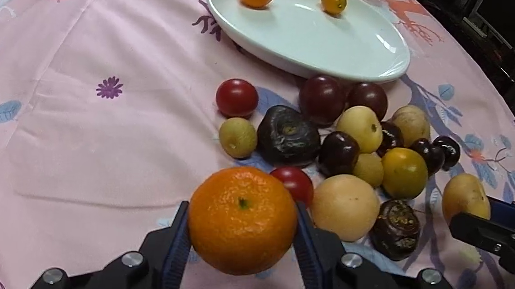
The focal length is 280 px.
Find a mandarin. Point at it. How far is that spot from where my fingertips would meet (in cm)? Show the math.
Where the fingertips would meet: at (240, 209), depth ≈ 13.1 cm
Mandarin: at (242, 212), depth ≈ 9.8 cm
Ahead = object depth - fingertip depth = 9.8 - 13.1 = -3.3 cm
Right of the fingertips ≈ 0.1 cm
Down from the fingertips ≈ -0.8 cm
Distance = sqrt(ahead^2 + right^2 + down^2) = sqrt((-3.3)^2 + 0.1^2 + (-0.8)^2) = 3.4 cm
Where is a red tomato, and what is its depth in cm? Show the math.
Position in the image: (237, 98)
Edge pixels: (215, 98), (258, 98)
Size in pixels = 258 - 215 = 43 px
Real size ≈ 3.3 cm
Distance from the camera = focal length * real size / size in pixels = 280 * 3.3 / 43 = 21.5 cm
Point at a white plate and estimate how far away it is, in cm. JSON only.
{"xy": [357, 45], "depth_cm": 31.9}
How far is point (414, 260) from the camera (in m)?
0.158
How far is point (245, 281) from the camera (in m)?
0.144
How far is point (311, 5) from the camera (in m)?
0.365
